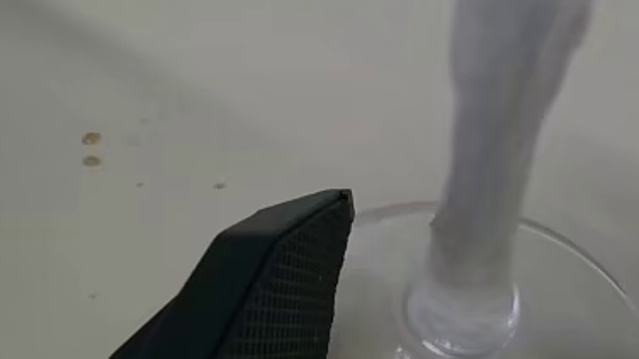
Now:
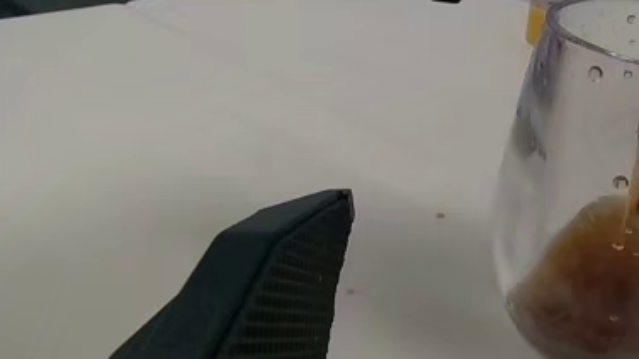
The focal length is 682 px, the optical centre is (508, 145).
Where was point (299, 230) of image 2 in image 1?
on the gripper
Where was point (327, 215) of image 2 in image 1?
on the gripper
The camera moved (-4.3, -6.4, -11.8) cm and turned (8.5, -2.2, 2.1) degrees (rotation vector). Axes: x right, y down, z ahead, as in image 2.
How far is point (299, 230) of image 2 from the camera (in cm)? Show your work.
Same point in image 1: it moves with the camera, so can't triangulate
Depth by eye ≈ 8.0 cm
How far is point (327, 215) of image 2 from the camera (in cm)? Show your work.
Same point in image 1: it moves with the camera, so can't triangulate
Depth by eye ≈ 9.0 cm
